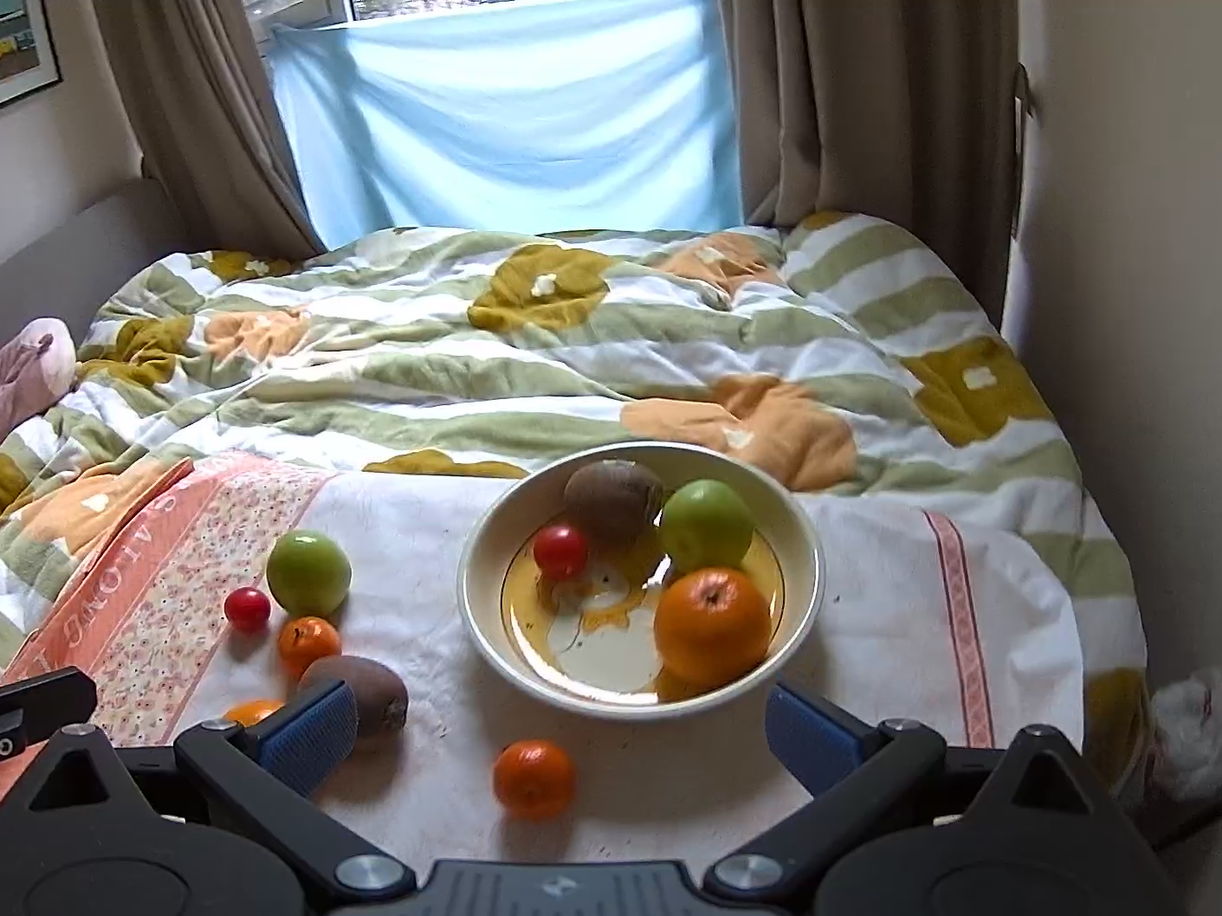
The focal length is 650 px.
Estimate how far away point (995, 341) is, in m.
0.772
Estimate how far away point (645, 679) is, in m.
0.323
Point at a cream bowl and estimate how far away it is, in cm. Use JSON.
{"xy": [793, 519], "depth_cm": 35.2}
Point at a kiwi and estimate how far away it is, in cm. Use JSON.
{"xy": [612, 498], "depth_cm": 37.5}
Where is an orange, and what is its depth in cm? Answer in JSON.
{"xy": [711, 620], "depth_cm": 29.1}
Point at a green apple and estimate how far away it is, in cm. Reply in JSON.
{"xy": [708, 519], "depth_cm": 33.7}
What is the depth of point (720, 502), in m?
0.340
